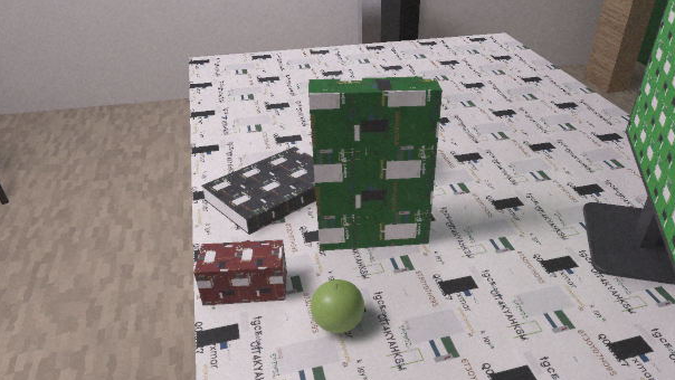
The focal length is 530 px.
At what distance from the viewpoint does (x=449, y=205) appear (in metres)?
1.071

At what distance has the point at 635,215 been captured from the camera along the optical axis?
3.292 ft

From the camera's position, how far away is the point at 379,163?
0.867 m

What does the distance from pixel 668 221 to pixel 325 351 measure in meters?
0.569

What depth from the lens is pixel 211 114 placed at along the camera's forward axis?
1451 millimetres

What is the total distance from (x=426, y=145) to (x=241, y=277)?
36.0cm

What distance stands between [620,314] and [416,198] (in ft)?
1.264

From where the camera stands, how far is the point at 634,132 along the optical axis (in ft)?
3.379

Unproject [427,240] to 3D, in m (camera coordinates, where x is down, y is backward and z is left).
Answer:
(0.094, -0.964, -0.167)

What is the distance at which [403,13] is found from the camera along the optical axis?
2239 millimetres

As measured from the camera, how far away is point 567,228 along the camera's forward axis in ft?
3.254

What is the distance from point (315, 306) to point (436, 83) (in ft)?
1.280

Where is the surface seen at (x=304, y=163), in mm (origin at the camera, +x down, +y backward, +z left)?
(-56, -1156, 70)

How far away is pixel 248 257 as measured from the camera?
33.26 inches
